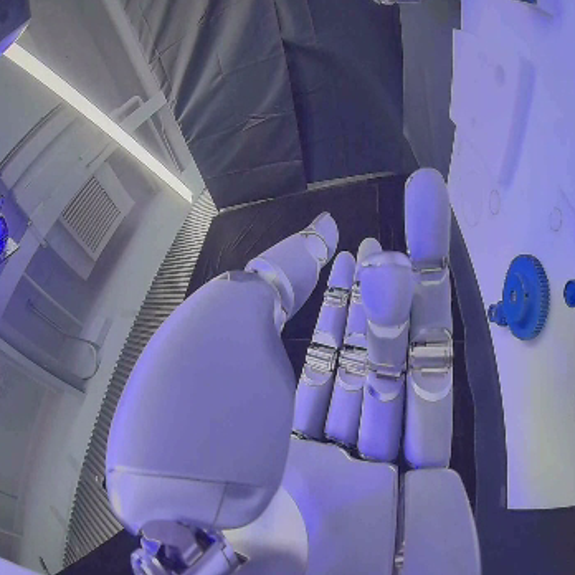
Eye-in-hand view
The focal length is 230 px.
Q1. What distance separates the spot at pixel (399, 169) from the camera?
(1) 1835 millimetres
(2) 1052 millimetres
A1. (2)

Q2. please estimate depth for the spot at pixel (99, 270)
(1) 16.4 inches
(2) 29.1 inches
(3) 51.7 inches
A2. (3)

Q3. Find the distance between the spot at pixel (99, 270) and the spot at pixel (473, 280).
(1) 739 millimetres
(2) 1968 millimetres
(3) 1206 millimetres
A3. (2)

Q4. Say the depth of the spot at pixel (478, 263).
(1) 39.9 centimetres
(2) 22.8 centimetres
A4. (2)

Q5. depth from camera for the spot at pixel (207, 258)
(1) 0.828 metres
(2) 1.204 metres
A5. (2)

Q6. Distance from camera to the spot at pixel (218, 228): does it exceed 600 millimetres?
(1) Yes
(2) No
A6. (1)

